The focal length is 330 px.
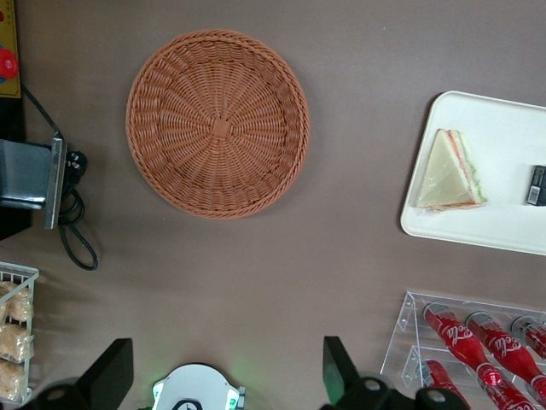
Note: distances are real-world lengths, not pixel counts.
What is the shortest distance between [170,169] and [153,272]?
21.9 centimetres

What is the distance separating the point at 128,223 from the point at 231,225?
7.74 inches

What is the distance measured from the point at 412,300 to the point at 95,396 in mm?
678

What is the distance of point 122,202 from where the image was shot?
61.6cm

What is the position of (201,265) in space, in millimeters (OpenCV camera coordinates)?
(-145, 111, 654)

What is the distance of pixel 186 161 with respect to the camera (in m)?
0.579

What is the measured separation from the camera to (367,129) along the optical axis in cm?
58.4

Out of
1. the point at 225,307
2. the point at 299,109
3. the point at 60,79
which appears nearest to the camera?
the point at 299,109

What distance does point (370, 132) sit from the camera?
58.5 cm

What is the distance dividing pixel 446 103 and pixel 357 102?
156 mm

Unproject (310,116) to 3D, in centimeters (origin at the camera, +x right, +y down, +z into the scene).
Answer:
(6.1, -16.1, 57.6)

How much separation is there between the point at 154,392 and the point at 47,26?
2.386 ft

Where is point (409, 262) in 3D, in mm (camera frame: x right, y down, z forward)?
(267, 107, 659)

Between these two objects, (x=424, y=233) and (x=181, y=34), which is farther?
(x=424, y=233)

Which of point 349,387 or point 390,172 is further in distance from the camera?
point 390,172

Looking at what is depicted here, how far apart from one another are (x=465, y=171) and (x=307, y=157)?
260mm

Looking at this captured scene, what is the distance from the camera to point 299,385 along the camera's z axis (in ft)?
2.433

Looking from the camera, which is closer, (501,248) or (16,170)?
(16,170)

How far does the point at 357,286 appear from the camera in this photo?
672mm

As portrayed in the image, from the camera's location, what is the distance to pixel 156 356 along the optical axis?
715 mm

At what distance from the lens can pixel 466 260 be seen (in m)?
0.659

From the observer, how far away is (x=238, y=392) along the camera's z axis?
0.721 m

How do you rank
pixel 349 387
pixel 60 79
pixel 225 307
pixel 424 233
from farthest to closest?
pixel 225 307 → pixel 424 233 → pixel 60 79 → pixel 349 387
